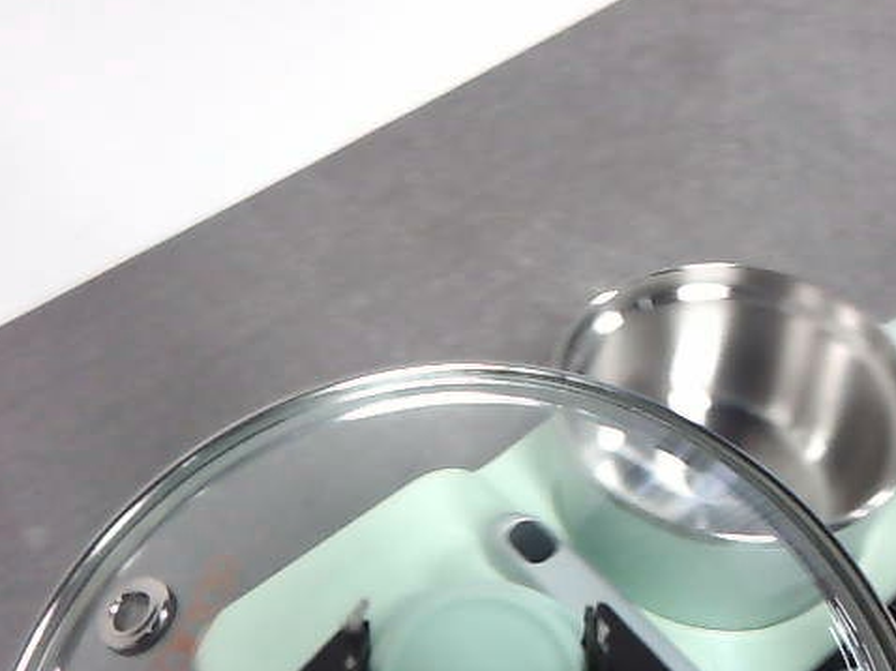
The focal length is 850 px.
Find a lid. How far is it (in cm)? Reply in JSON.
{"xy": [424, 501], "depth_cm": 17.3}
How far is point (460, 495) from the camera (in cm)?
17.5
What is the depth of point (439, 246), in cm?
66.0
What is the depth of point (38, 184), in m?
0.589
